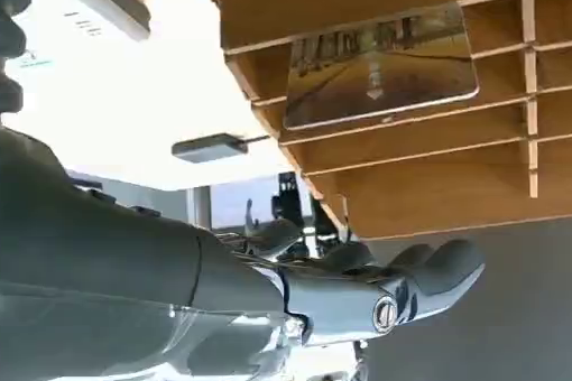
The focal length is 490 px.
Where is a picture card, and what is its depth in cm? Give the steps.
Position in the image: (378, 64)
Endpoints: (288, 84), (469, 49)
Apparent size = √((469 - 288)² + (84 - 49)²) = 184 px
Physical size ≈ 5.3 cm
Depth = focal length × physical size / apparent size = 490 × 5.3 / 184 = 14.1 cm
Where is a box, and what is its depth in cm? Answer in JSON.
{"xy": [571, 164], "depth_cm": 24.1}
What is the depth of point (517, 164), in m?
0.25
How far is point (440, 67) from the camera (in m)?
0.13
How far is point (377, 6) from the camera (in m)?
0.15
